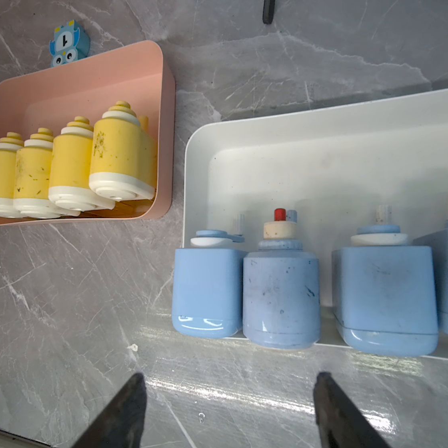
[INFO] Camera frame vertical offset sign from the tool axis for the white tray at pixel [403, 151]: up
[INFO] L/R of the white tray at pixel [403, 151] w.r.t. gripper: right
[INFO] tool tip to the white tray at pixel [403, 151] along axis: 18.8 cm
